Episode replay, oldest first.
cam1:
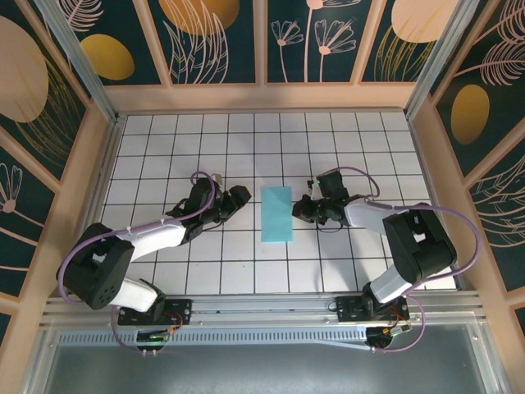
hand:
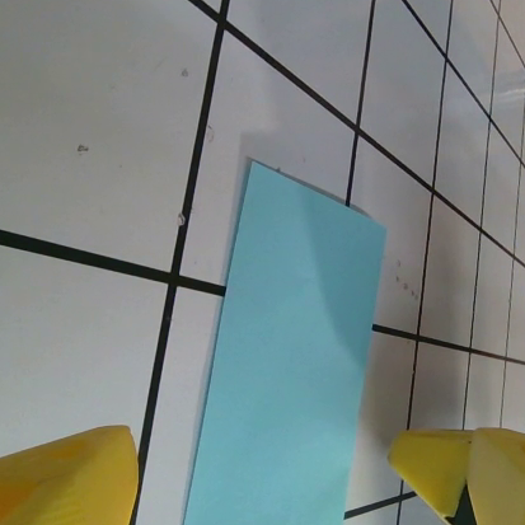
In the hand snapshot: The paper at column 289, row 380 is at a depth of 22 centimeters.
